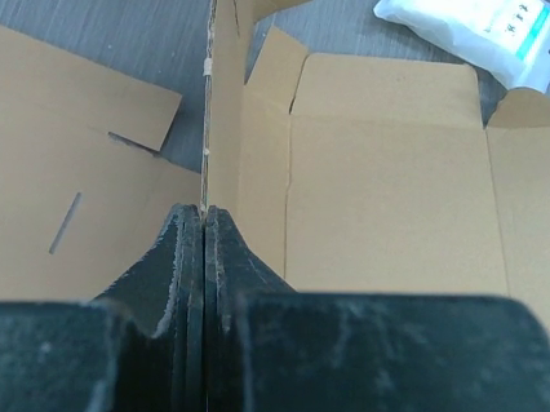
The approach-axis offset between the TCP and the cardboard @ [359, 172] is 195 mm.
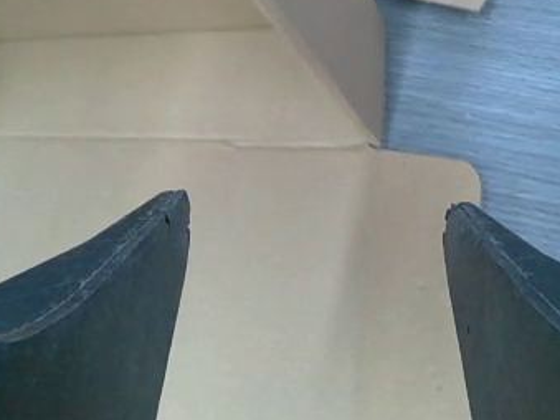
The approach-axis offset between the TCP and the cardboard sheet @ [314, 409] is 7 mm.
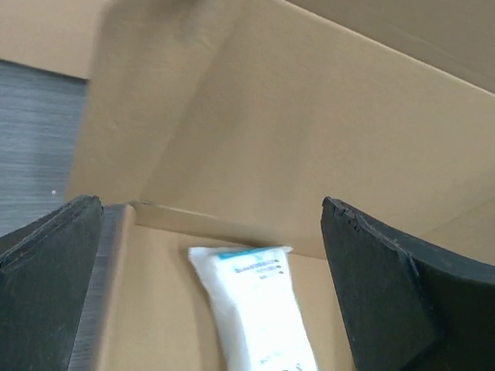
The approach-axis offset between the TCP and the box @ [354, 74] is 69 mm.
